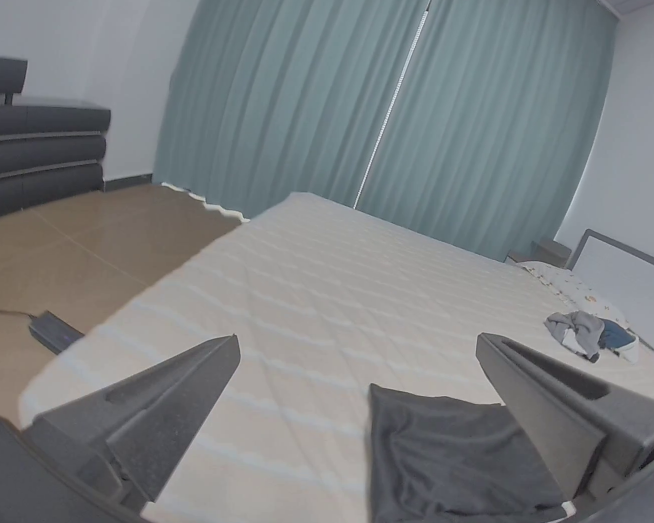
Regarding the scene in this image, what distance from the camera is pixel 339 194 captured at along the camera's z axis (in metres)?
1.72

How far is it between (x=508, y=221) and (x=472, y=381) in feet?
5.56

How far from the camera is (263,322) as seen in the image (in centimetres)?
46.0

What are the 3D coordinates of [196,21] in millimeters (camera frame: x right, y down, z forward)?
(-1023, -1670, 1286)

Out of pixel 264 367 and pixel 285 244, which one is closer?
pixel 264 367

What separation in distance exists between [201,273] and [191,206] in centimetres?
156.9

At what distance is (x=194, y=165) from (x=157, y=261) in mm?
945

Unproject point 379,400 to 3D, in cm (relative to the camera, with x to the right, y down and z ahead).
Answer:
(7.1, 20.4, 35.7)

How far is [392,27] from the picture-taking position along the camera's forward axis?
1210mm

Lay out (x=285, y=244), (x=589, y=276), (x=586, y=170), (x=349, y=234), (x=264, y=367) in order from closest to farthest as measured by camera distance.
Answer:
1. (x=264, y=367)
2. (x=285, y=244)
3. (x=349, y=234)
4. (x=589, y=276)
5. (x=586, y=170)

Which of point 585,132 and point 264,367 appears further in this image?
point 585,132

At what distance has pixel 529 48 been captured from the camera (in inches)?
43.37

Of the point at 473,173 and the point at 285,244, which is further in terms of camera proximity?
the point at 473,173

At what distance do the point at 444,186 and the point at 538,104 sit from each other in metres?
0.97

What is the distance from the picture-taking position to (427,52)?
1252mm

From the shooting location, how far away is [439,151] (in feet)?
4.99

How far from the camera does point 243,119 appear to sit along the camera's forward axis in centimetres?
157.2

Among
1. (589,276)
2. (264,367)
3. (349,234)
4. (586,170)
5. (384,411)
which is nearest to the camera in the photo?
(384,411)

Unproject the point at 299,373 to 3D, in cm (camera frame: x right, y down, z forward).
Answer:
(-4.3, 17.0, 38.8)

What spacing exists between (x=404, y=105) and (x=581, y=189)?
5.277 ft

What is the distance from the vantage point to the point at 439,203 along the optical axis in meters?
1.67

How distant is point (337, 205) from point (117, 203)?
143.5cm

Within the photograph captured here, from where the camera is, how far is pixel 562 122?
1.28 m
